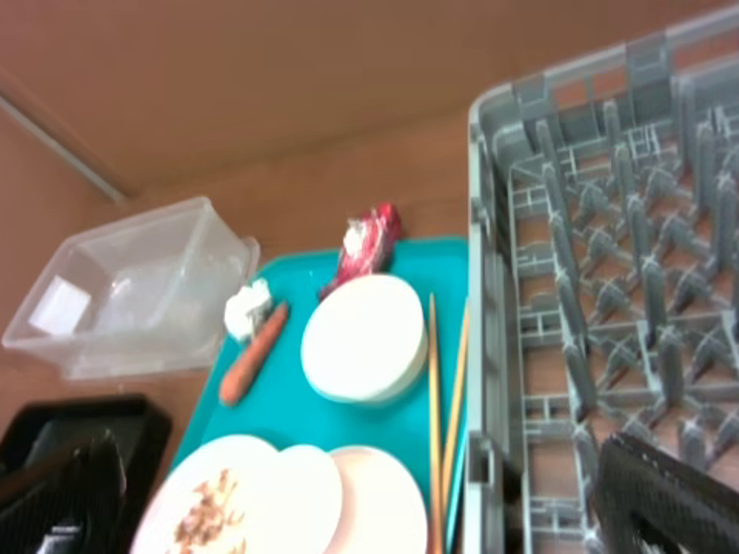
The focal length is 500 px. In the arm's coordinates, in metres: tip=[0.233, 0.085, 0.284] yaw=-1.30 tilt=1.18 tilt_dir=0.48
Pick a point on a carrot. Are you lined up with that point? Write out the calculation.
Carrot: pixel (236, 382)
Where the gripper would land, going straight down: below the picture
Error right in the picture ≈ -0.281 m
Error up in the picture ≈ 0.213 m
Picture right, in the arm's axes = (cos(yaw), sin(yaw)) = (cos(-1.30), sin(-1.30)) = (0.267, -0.964)
Picture up, in the arm's axes = (-sin(yaw), cos(yaw)) = (0.964, 0.267)
Move = error right × picture right + error up × picture up = -0.281 × (0.267, -0.964) + 0.213 × (0.964, 0.267) = (0.130, 0.328) m
Goal = tip + move = (0.233, 0.085) + (0.130, 0.328) = (0.363, 0.413) m
Length of the move = √(0.130² + 0.328²) = 0.353 m
Lined up (within 0.02 m)? 0.353 ≥ 0.02, so no
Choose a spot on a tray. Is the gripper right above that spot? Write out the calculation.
Tray: pixel (285, 414)
Where the gripper would land, going straight down: below the picture
Error right in the picture ≈ -0.229 m
Error up in the picture ≈ 0.176 m
Picture right, in the arm's axes = (cos(yaw), sin(yaw)) = (cos(-1.30), sin(-1.30)) = (0.267, -0.964)
Picture up, in the arm's axes = (-sin(yaw), cos(yaw)) = (0.964, 0.267)
Move = error right × picture right + error up × picture up = -0.229 × (0.267, -0.964) + 0.176 × (0.964, 0.267) = (0.109, 0.268) m
Goal = tip + move = (0.233, 0.085) + (0.109, 0.268) = (0.342, 0.353) m
Length of the move = √(0.109² + 0.268²) = 0.289 m
Lined up (within 0.02 m)? 0.289 ≥ 0.02, so no
